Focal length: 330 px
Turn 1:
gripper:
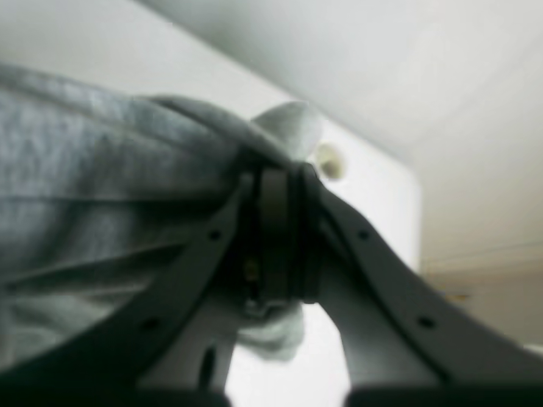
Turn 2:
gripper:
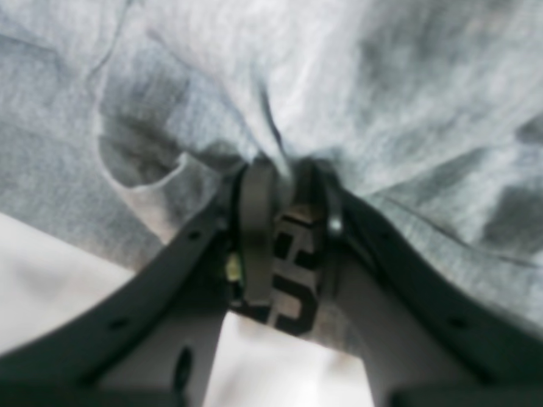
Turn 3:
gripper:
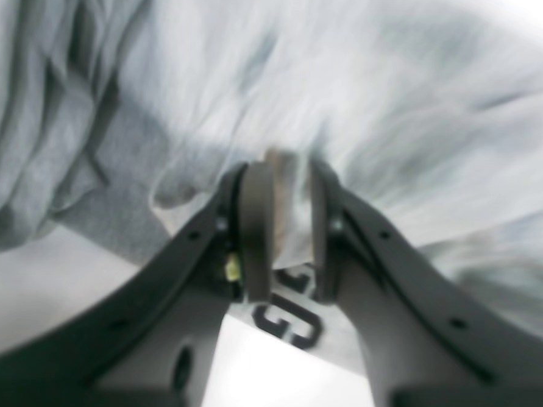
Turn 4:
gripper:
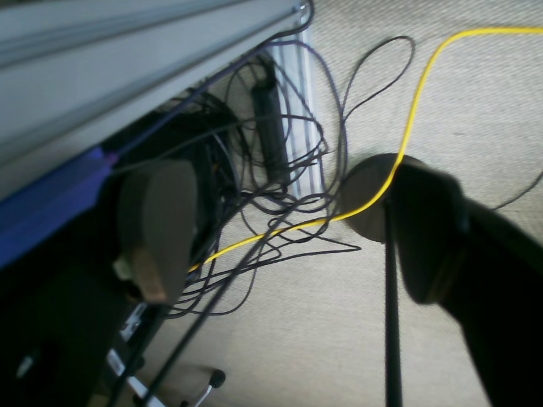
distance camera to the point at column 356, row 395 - 1271 millimetres
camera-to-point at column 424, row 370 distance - 1060 millimetres
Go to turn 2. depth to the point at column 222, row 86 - 107 millimetres
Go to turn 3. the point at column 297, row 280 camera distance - 175 millimetres
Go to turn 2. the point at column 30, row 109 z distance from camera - 128 millimetres
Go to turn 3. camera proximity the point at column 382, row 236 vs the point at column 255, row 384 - the point at column 382, row 236
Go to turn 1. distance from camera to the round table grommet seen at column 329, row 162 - 538 millimetres
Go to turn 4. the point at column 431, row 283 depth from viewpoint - 81 millimetres
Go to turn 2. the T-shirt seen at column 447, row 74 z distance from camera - 94 millimetres
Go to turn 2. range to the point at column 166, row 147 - 121 millimetres
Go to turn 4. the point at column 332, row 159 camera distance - 687 millimetres
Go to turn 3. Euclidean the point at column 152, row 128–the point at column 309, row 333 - 130 millimetres
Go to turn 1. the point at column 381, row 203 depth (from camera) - 573 millimetres
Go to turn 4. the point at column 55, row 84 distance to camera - 141 millimetres
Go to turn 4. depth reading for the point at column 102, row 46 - 163 millimetres
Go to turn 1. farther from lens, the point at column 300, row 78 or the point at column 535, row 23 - the point at column 300, row 78
